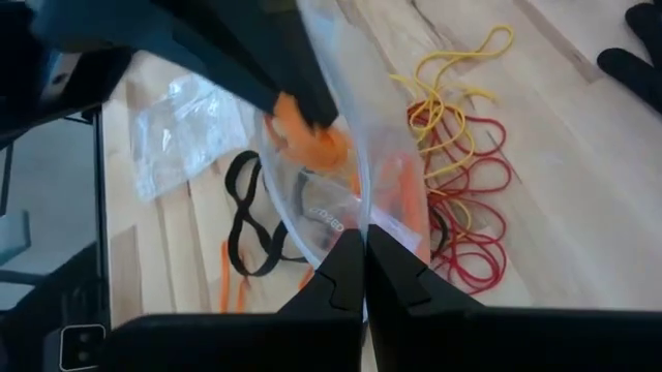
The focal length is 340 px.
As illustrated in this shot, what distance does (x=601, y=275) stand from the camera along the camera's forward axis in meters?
0.223

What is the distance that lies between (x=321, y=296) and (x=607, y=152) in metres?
0.278

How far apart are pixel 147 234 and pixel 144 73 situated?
261 mm

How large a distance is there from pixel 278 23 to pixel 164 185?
37.0 centimetres

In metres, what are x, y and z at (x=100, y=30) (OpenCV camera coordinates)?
(-0.063, -0.043, 0.091)

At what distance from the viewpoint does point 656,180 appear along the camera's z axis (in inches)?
8.96

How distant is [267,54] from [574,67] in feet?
0.938

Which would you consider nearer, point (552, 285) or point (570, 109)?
point (552, 285)

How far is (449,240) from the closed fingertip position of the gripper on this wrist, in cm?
17.9

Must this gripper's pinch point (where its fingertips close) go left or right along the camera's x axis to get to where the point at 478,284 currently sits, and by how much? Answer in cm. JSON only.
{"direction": "right", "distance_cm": 10.1}

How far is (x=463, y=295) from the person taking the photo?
0.063 m

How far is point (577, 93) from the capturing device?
0.866 ft

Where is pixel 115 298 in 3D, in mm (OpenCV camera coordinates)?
(-249, 131, 387)

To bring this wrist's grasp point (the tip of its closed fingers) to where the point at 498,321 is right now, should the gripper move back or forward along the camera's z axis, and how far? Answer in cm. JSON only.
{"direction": "back", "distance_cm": 7.4}

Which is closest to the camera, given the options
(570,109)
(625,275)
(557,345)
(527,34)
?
(557,345)

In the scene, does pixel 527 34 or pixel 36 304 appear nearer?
pixel 527 34

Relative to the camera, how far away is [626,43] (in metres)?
0.261

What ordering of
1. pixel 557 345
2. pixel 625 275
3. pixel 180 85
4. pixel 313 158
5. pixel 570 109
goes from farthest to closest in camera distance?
1. pixel 180 85
2. pixel 570 109
3. pixel 625 275
4. pixel 313 158
5. pixel 557 345

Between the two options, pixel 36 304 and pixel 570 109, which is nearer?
pixel 570 109

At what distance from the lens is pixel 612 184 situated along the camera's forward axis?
0.775 feet

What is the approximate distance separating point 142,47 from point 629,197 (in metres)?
0.299

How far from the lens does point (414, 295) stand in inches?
2.47

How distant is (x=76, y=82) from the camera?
0.136m

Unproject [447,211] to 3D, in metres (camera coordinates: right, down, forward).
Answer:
(0.095, 0.020, 0.270)

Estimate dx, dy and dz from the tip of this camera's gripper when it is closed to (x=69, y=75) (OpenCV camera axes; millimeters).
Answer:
(-113, -62, 22)

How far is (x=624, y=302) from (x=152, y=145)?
19.71 inches

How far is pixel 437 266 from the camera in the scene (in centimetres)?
26.3
